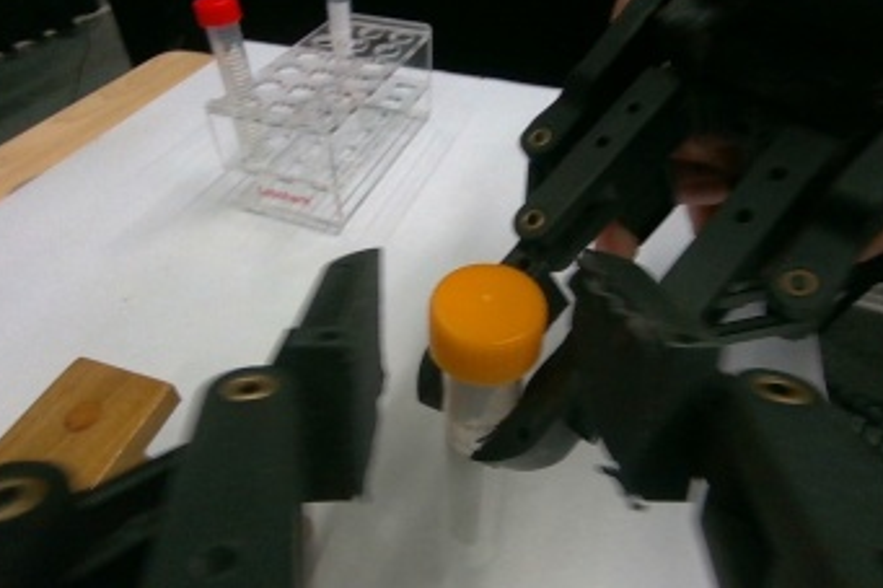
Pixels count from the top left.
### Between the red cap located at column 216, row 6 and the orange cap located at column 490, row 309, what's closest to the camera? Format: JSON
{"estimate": "orange cap"}

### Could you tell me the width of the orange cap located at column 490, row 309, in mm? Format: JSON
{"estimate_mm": 20}

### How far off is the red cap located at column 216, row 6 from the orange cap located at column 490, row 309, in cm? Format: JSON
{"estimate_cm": 26.1}

